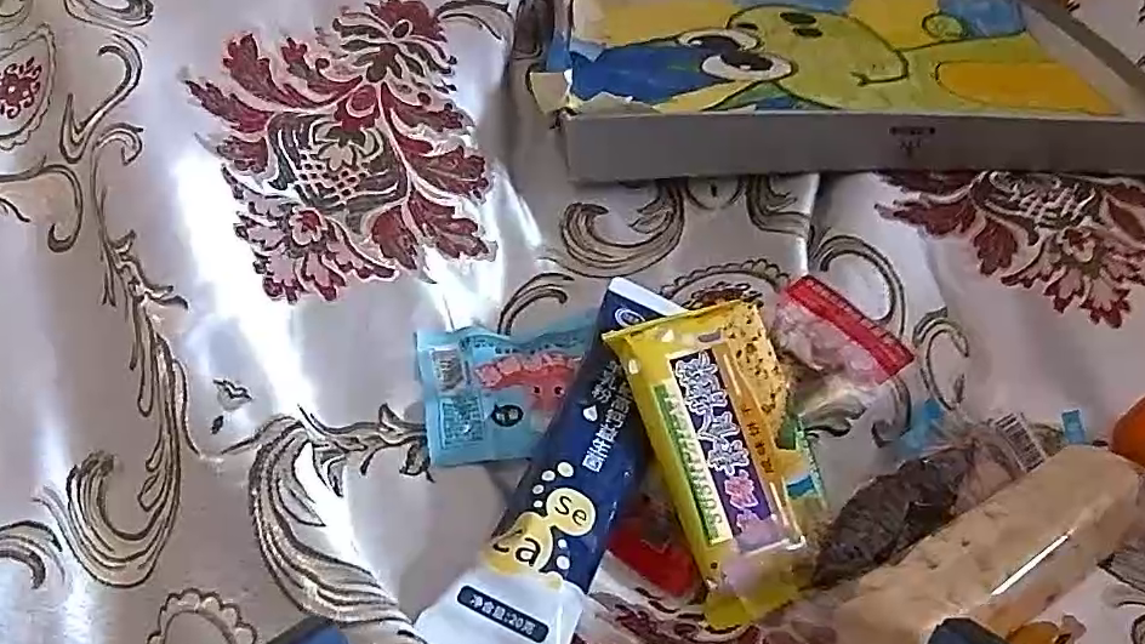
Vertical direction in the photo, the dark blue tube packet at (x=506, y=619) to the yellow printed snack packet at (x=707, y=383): up.
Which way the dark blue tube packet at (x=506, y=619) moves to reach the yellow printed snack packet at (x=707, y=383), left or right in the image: right.
